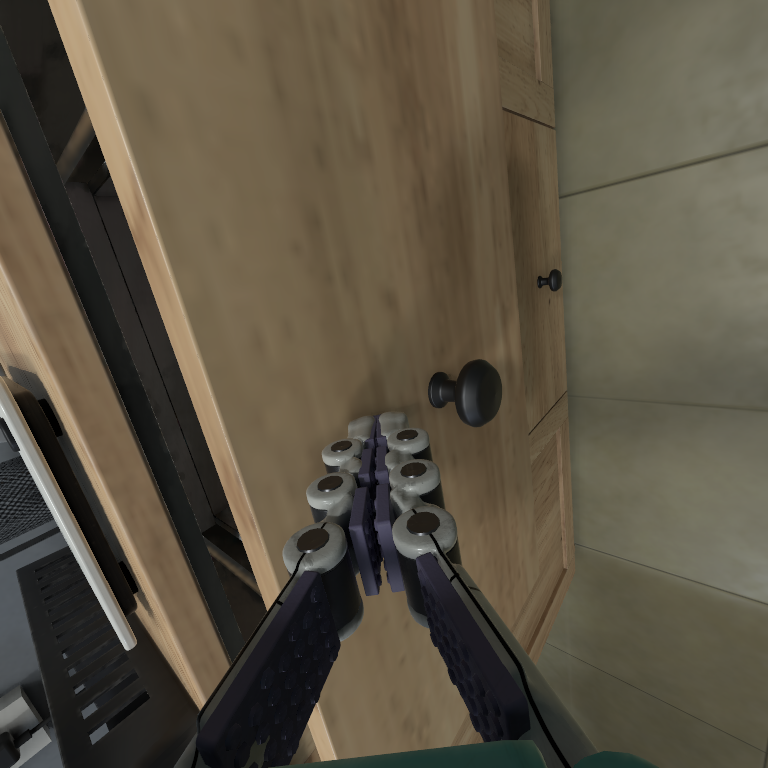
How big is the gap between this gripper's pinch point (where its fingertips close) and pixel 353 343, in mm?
48

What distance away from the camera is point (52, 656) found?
11.75 inches

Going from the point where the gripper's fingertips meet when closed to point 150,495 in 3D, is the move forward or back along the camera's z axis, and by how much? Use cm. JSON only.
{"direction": "forward", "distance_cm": 4.5}

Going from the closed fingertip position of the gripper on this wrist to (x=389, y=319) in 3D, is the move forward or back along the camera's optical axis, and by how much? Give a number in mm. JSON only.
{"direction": "forward", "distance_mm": 25}

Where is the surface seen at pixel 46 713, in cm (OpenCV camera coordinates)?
(-45.2, 44.1, 50.4)

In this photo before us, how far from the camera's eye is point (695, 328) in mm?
646

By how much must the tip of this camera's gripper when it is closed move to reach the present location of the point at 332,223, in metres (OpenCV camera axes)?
(-0.019, -0.090, -0.003)

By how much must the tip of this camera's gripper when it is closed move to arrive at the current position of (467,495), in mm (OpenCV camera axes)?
(54, 42, 91)

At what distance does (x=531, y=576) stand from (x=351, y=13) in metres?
0.394

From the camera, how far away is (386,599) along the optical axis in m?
0.183

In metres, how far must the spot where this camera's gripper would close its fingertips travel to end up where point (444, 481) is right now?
0.083

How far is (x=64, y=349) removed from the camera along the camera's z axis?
16.4 centimetres

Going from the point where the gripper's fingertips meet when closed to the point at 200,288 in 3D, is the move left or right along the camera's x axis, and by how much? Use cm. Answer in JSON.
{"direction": "left", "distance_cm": 5.2}

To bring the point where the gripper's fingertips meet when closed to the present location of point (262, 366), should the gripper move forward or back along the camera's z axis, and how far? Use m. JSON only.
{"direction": "back", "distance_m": 0.021}

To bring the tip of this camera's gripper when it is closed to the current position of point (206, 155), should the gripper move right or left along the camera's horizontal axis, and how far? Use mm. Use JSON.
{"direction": "left", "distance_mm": 50}

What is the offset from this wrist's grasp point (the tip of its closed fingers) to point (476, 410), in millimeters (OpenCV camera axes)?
(45, -16, 31)

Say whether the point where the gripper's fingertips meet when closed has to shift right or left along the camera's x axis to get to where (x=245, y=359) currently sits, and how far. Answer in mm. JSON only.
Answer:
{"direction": "left", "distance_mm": 44}

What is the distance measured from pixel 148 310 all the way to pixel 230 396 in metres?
0.363

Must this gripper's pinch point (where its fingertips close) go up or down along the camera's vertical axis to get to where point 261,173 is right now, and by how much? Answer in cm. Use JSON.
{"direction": "up", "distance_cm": 9.6}

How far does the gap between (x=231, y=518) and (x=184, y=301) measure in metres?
0.421
